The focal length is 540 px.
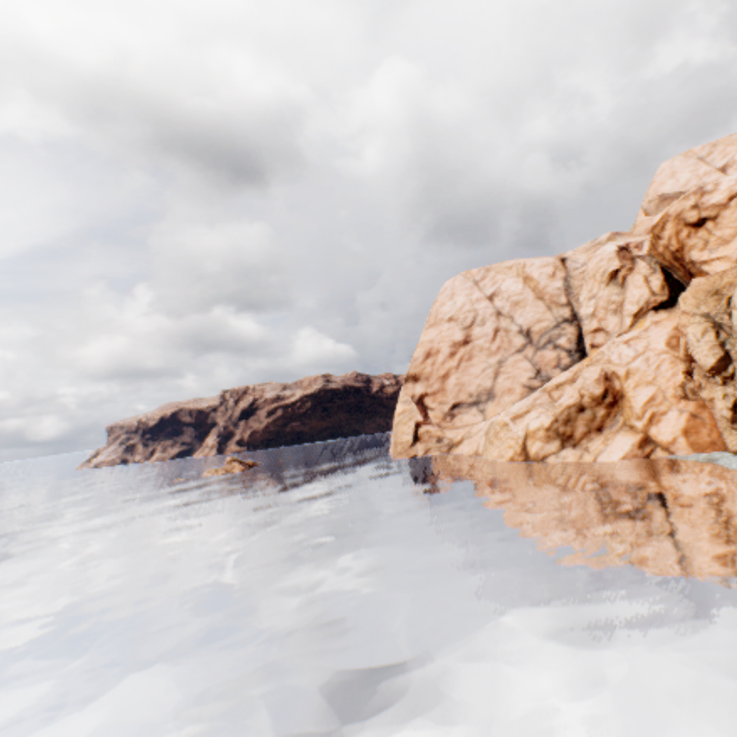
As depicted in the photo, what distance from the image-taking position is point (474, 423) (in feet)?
253

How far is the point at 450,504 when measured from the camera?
3885 centimetres

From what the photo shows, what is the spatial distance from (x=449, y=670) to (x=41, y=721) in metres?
12.0

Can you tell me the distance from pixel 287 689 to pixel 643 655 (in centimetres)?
1015

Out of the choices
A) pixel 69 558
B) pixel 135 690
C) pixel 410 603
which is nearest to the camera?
pixel 135 690

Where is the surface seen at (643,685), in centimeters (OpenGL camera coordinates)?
(697, -784, -1409)

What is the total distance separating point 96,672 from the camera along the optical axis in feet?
67.9

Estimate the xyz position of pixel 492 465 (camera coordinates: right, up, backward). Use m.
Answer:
(12.49, -9.29, -53.78)

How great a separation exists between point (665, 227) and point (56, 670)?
60618mm

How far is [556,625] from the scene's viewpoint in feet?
59.4

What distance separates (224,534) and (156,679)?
21661 mm

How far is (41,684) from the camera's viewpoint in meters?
20.6

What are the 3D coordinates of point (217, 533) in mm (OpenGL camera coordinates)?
(-10639, -11514, -41583)

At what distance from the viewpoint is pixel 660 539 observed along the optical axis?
2442cm

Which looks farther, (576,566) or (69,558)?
(69,558)

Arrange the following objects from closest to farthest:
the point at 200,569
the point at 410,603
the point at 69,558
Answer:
the point at 410,603 < the point at 200,569 < the point at 69,558

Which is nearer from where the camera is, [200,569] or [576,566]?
[576,566]

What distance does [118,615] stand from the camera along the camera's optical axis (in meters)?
26.6

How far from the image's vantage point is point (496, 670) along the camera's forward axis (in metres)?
16.1

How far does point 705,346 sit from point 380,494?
2827 cm

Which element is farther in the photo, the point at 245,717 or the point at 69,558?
the point at 69,558

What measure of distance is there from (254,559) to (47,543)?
2537 cm

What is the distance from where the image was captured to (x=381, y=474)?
59.7 m
